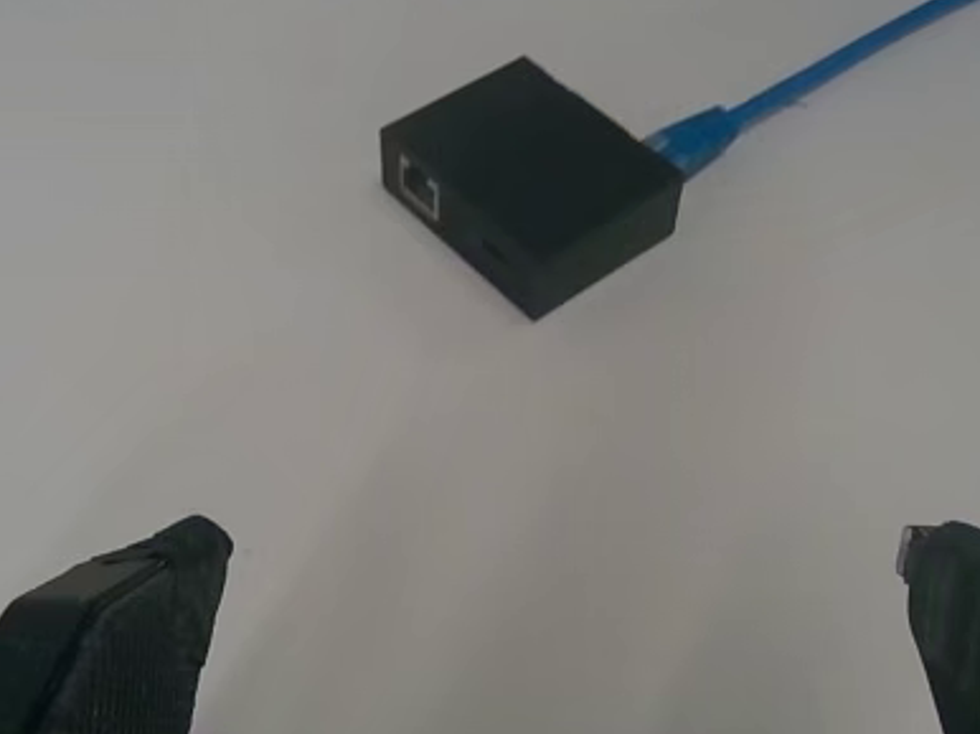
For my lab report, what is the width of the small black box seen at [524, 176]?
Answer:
6 cm
